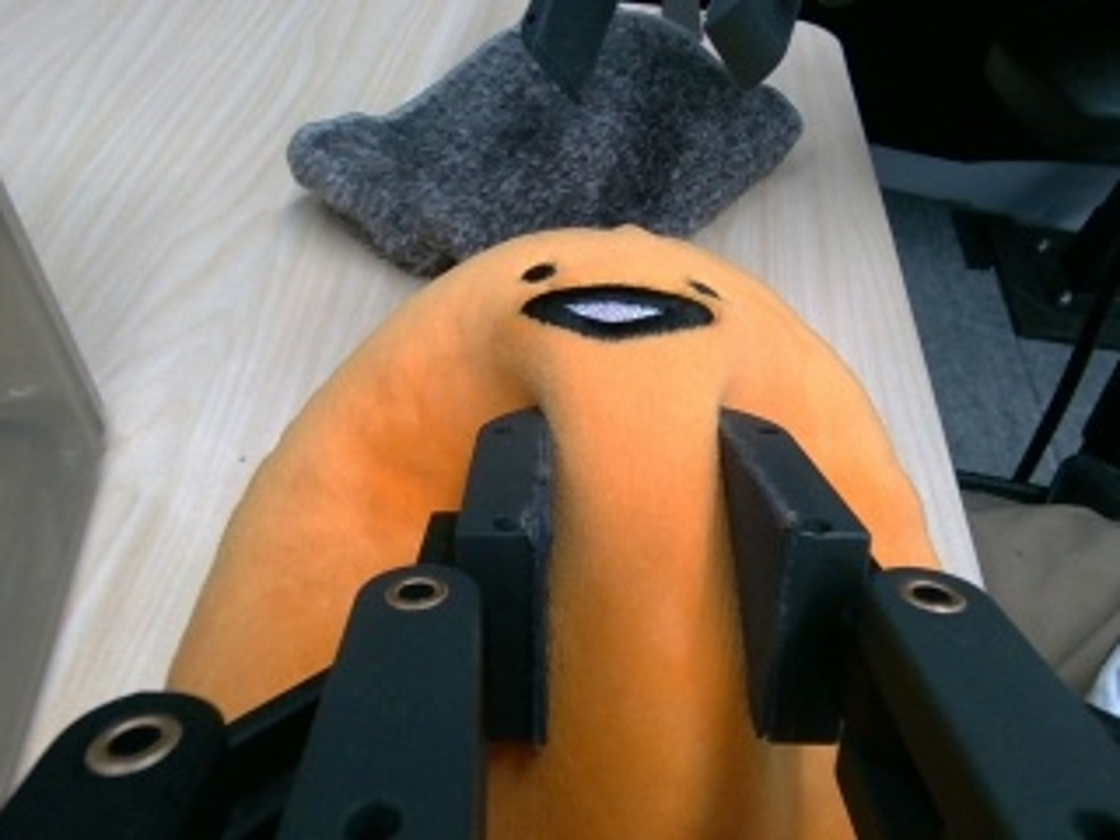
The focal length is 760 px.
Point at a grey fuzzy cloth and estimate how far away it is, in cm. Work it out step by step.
Location: (495, 162)
Opposite edges: (299, 178), (790, 103)
Size in the image = √((790 − 299)² + (178 − 103)²) = 497 px
True size ≈ 19.0 cm
Distance = focal length × true size / size in the image = 760 × 19.0 / 497 = 29.1 cm
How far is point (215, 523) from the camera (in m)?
0.201
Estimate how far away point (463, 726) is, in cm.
5.3
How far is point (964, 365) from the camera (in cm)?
118.7
